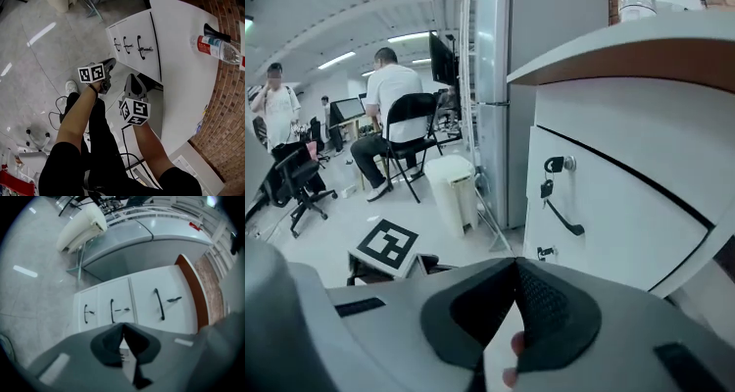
the grey cabinet located at 516,59 observed depth: 37.4 cm
depth of the lock located at 555,167: 15.9 cm
Distance (the grey cabinet located at 516,59, the lock located at 555,167): 46.9 cm
direct distance pixel 625,204–pixel 641,113: 7.6 cm
pixel 492,100 camera depth: 46.5 cm
pixel 641,113 camera depth: 6.7 cm
